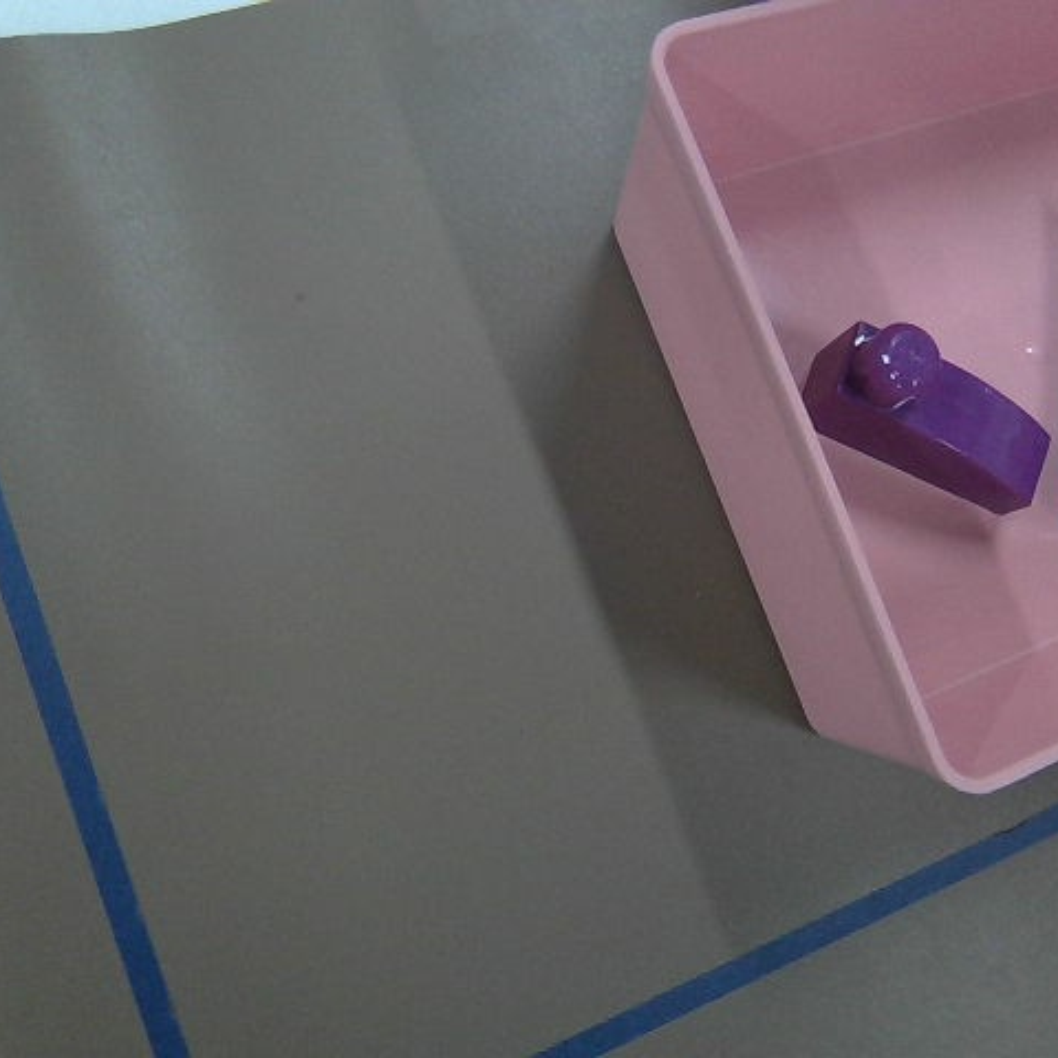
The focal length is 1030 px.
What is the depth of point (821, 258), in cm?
41.8
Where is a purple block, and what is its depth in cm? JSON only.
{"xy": [882, 395], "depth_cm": 36.1}
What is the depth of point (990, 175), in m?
0.441
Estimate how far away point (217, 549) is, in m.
0.357
